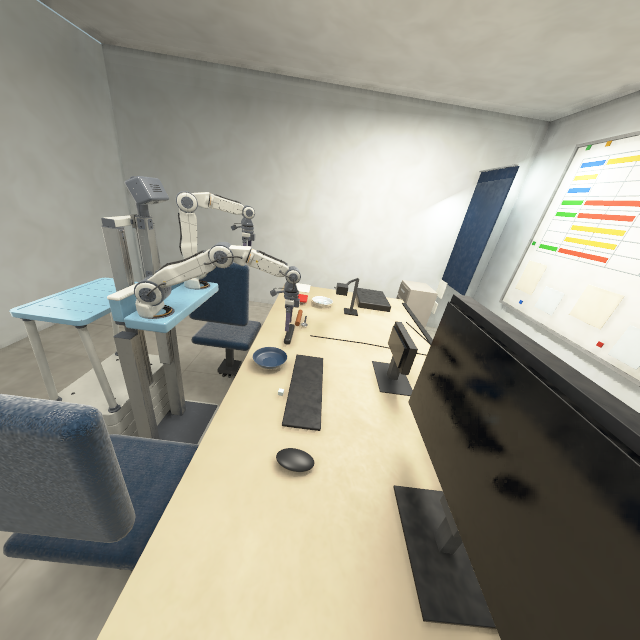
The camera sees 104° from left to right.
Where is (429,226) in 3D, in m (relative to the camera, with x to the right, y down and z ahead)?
(1.611, -1.375, 3.660)

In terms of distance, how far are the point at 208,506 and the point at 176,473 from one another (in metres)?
0.369

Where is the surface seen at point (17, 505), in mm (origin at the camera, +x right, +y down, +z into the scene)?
(-795, 488, 654)

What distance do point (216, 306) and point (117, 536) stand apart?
4.656ft

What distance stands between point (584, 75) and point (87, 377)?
14.440ft

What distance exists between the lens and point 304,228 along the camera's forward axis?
373.0 cm

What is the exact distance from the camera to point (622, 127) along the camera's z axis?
2.295 m

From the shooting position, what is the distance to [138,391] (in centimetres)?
128.9

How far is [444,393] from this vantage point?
857mm

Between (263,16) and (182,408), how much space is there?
315.1 cm

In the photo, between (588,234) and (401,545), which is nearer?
(401,545)

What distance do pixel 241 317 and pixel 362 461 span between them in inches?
52.93

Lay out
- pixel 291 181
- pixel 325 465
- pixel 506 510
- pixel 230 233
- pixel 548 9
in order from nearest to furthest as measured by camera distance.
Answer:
pixel 506 510 → pixel 325 465 → pixel 548 9 → pixel 291 181 → pixel 230 233

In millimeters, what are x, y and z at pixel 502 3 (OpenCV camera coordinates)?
(1146, -1988, 1563)

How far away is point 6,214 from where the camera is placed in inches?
91.07

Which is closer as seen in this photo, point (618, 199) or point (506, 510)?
point (506, 510)

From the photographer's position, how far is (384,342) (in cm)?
209.0

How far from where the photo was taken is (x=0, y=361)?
7.464ft

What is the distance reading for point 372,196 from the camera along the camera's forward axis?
351.3 centimetres

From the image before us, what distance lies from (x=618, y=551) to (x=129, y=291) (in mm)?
1472

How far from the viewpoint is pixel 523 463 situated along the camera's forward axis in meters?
0.528

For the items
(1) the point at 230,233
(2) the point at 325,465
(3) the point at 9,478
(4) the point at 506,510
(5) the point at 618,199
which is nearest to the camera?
(4) the point at 506,510

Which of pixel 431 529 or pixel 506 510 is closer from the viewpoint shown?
pixel 506 510
